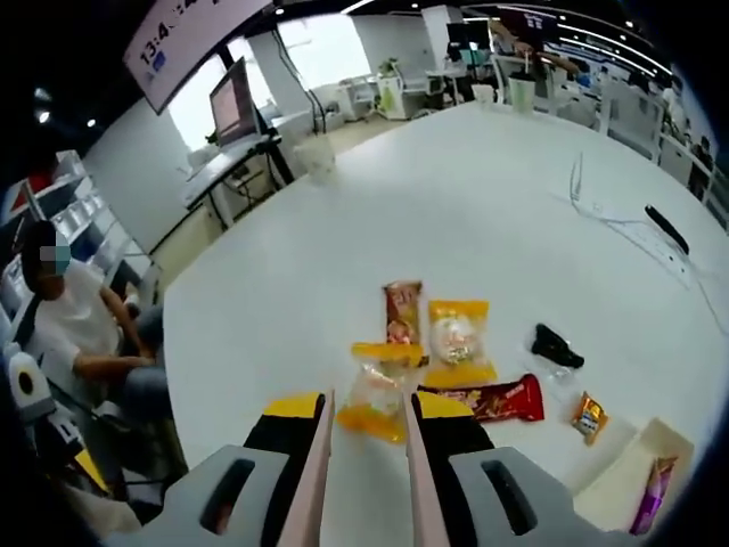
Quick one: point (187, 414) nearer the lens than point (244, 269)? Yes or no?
yes

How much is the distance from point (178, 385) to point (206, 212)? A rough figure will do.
381 cm

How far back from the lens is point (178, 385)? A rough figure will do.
22 cm

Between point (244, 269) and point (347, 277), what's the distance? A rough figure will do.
18 cm

